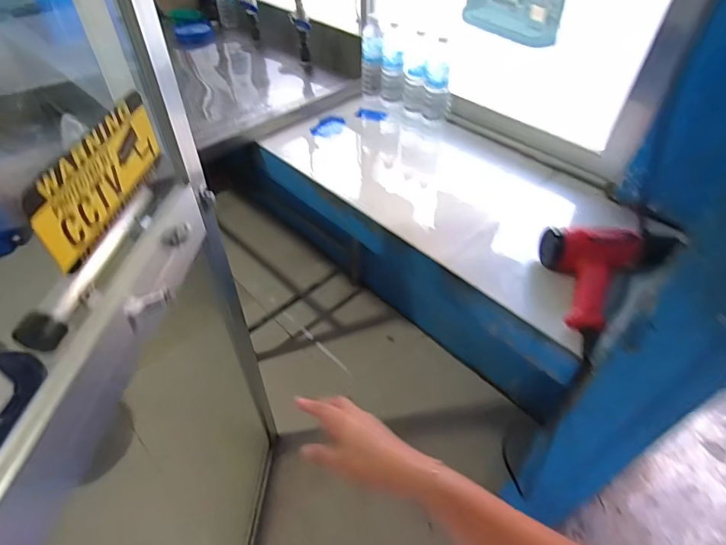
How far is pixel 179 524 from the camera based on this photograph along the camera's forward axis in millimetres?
1366

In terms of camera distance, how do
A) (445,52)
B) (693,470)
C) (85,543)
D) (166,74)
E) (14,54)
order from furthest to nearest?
(14,54) → (693,470) → (85,543) → (445,52) → (166,74)

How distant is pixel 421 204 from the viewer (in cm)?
133.1

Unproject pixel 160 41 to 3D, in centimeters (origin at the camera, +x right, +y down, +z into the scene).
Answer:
(-25.2, -28.7, 53.4)

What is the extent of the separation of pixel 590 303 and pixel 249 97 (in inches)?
54.33

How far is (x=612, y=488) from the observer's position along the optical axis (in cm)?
132.3

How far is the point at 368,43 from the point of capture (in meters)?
1.098

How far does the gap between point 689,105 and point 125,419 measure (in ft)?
5.381

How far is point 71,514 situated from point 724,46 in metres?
1.801

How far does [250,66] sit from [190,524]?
1.569m

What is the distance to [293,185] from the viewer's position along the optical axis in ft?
3.317

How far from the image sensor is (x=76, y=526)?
1.231 meters

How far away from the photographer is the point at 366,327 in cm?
173.7

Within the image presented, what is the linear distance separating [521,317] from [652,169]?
0.396 meters

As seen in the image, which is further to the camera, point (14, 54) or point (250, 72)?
point (14, 54)

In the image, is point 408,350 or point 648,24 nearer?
point 648,24

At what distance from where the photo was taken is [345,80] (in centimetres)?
129.4

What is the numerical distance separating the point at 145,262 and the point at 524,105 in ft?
2.749

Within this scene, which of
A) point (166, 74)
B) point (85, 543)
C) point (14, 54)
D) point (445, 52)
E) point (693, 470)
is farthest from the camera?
point (14, 54)

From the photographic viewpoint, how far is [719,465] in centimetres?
141.2

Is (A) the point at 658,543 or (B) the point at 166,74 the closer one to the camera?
(B) the point at 166,74

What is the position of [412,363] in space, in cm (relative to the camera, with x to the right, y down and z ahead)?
(19.7, 36.4, 171.8)

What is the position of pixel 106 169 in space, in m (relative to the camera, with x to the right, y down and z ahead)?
(-0.279, -0.112, 0.467)
